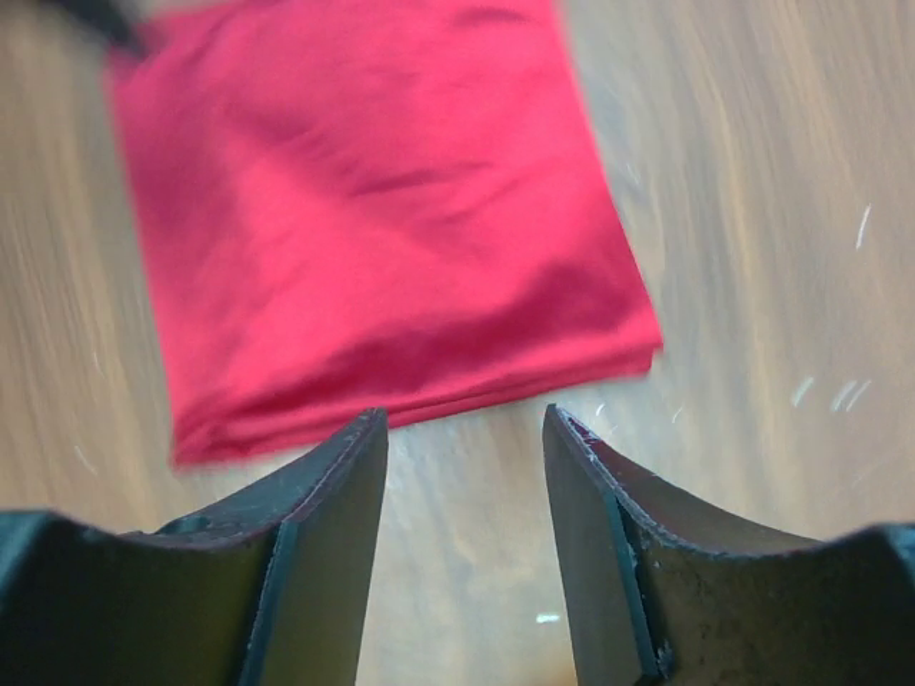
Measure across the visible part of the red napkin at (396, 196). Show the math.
Real size ≈ 24.1 cm
Edge pixels: (142, 249), (595, 155)
Size in pixels = sqrt((595 - 142)^2 + (249 - 155)^2) = 463 px
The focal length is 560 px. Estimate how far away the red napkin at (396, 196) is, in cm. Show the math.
Distance from the camera = focal length * real size / size in pixels = 560 * 24.1 / 463 = 29.1 cm
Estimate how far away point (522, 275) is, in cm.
28.3
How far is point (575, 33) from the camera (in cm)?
28.7
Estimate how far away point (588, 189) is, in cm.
28.3
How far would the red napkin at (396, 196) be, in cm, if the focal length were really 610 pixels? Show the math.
Distance from the camera = focal length * real size / size in pixels = 610 * 24.1 / 463 = 31.8 cm
